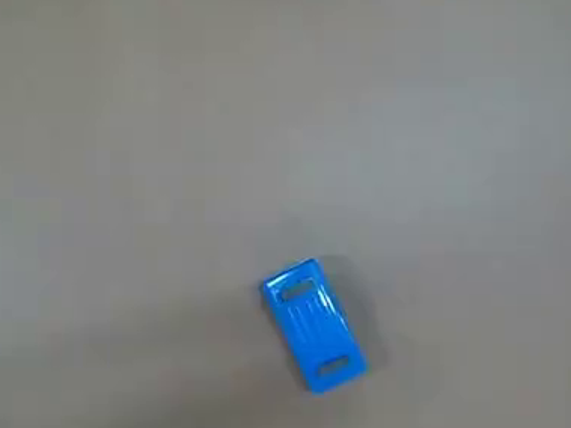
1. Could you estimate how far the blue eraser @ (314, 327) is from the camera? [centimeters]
49.1 cm
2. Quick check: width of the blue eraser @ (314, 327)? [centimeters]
5.4 cm
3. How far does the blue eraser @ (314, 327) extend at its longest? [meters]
0.109 m
